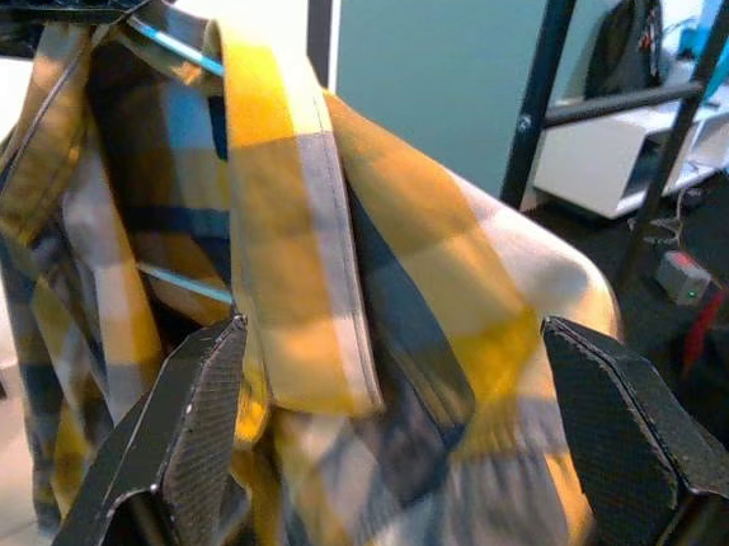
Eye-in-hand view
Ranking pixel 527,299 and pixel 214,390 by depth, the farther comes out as pixel 527,299.
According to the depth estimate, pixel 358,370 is 163 millimeters from the camera.
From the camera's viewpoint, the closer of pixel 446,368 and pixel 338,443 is pixel 446,368.
